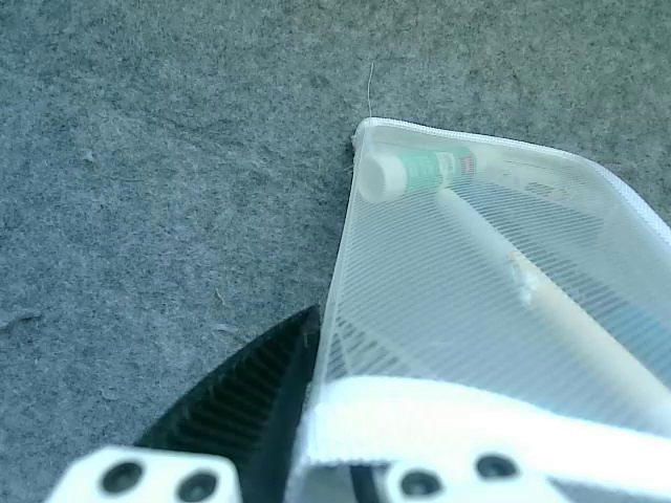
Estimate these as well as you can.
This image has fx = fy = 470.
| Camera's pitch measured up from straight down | 2 degrees |
